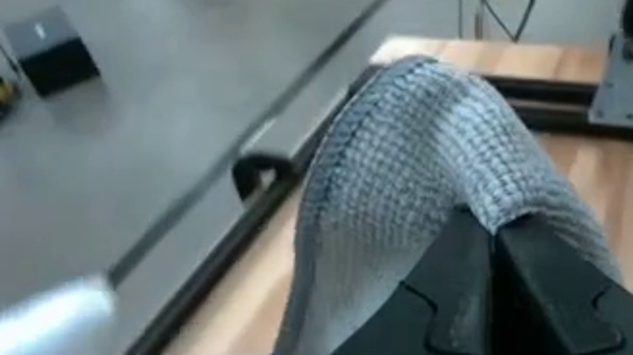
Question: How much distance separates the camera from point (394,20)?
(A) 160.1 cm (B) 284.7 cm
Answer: (B)

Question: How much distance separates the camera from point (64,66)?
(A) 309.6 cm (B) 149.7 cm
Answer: (A)

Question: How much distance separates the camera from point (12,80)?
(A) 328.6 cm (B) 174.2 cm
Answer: (A)

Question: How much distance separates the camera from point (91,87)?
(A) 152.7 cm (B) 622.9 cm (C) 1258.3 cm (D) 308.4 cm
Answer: (D)

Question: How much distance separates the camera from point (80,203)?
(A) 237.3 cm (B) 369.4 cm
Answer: (A)

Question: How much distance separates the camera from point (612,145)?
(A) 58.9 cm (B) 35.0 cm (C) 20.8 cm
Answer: (A)

